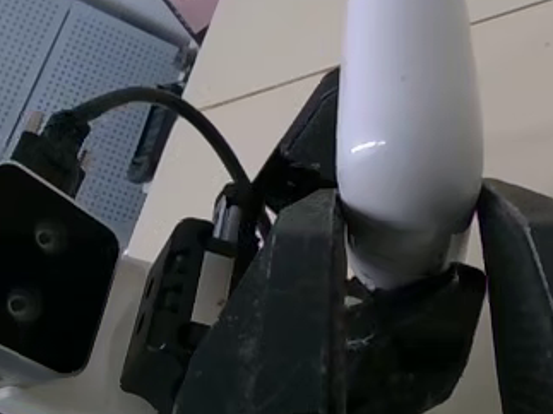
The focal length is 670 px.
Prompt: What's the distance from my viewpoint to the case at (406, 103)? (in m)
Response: 0.087 m

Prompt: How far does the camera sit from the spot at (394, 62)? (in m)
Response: 0.091 m

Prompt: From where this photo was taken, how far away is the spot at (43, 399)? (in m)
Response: 0.171 m

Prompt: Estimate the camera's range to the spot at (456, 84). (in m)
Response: 0.089 m

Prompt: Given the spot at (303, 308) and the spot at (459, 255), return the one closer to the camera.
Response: The spot at (303, 308)

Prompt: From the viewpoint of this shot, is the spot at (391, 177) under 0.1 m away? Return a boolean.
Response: True

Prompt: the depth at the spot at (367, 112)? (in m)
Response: 0.089 m

